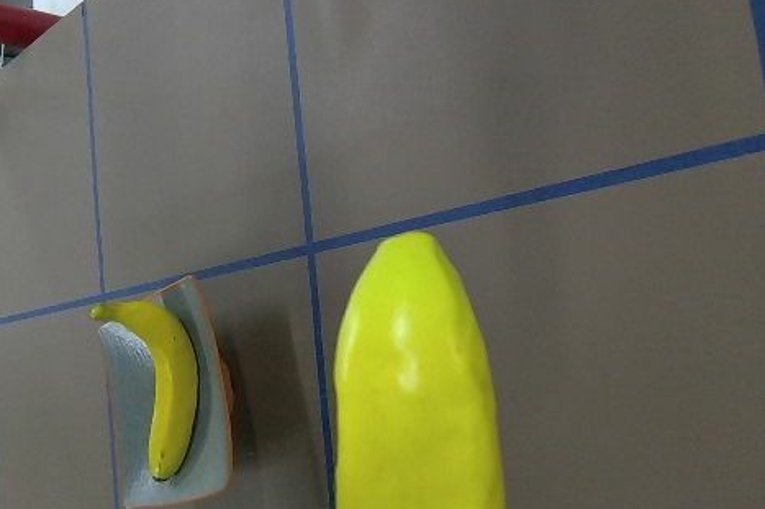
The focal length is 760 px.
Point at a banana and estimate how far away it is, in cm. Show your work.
Position in the image: (144, 319)
Edge pixels: (131, 301), (187, 449)
Span in pixels = sqrt((187 - 131)^2 + (449 - 301)^2) = 158 px
True span ≈ 15.9 cm
Distance = focal length * true span / span in pixels = 760 * 15.9 / 158 = 76.5 cm
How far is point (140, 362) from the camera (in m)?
0.824
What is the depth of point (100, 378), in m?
0.989
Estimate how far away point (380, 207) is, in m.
0.642
